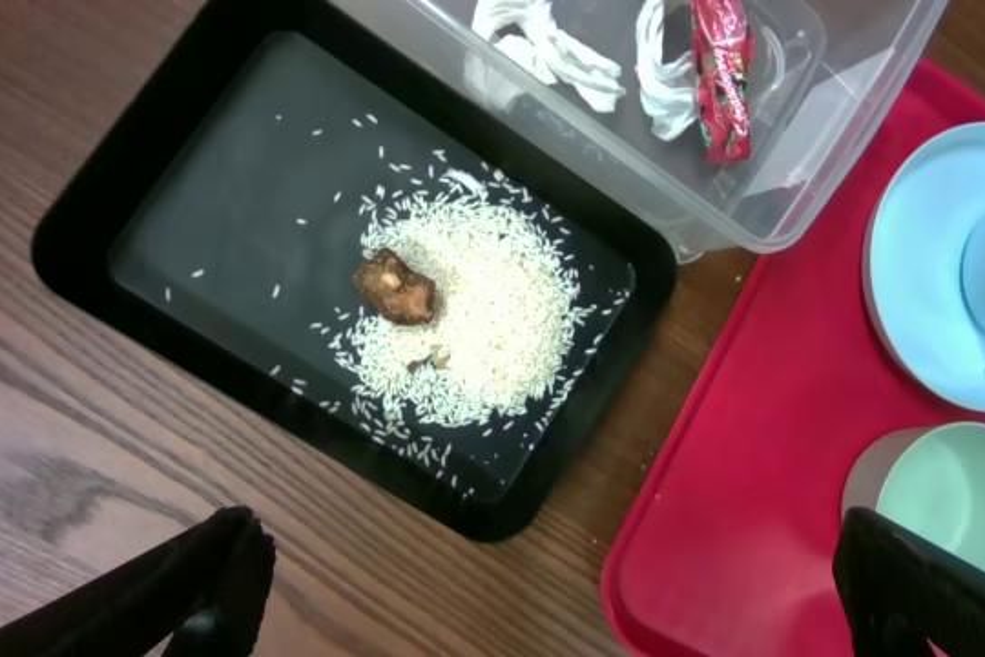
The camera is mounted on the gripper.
Query: What is the forward (approach-axis) distance from the jaw tips to the red snack wrapper at (725, 39)? Roughly is fine.
Result: 0.29 meters
Query: Tell me the sideways distance I'd have to cover to line up with the red snack wrapper at (725, 39). Roughly is fine.
Result: Right 0.10 meters
Query: Give me the side offset to the black tray at (210, 166), measured from the fingertips. Roughly is fine.
Result: Left 0.18 meters
Query: How far in front of the end effector tip, along its axis, is the black tray at (210, 166)? Roughly is fine.
Result: 0.25 meters
